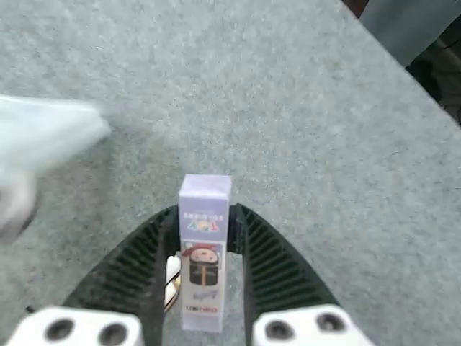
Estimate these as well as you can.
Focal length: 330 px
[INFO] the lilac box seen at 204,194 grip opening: 0.017 m.
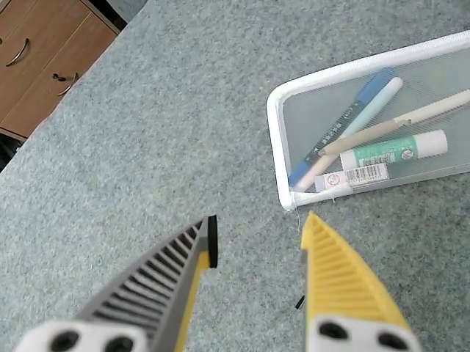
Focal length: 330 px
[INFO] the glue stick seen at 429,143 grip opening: 0.018 m.
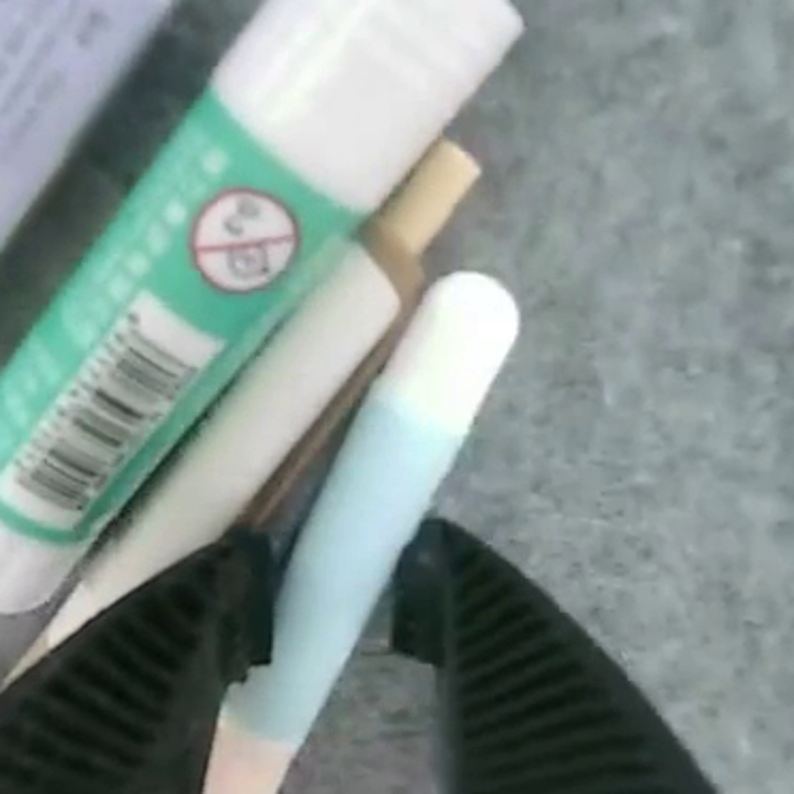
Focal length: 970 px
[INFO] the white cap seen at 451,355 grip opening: 0.011 m.
